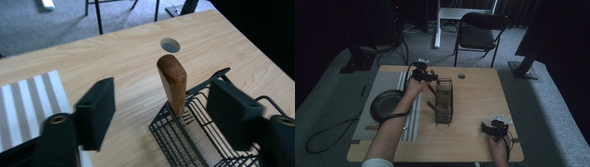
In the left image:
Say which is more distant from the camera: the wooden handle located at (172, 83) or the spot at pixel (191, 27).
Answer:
The spot at pixel (191, 27)
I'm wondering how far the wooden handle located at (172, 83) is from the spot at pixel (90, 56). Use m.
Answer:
Approx. 0.279 meters
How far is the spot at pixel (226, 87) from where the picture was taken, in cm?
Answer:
Approx. 8.4 centimeters
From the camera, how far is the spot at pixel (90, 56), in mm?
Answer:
Approx. 304 millimeters
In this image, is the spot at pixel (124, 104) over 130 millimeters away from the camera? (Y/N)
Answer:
Y
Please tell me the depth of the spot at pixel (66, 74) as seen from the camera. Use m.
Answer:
Approx. 0.273 meters
